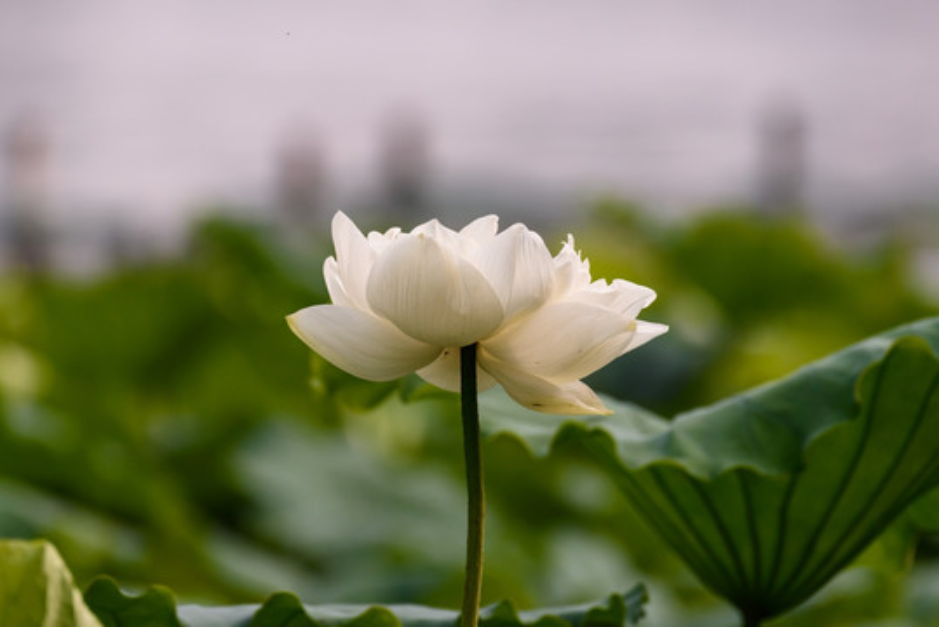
- object length the white lotus flower: 7.9 in
- width (the pink-tinged petal at <563, 340>): 1.6 in
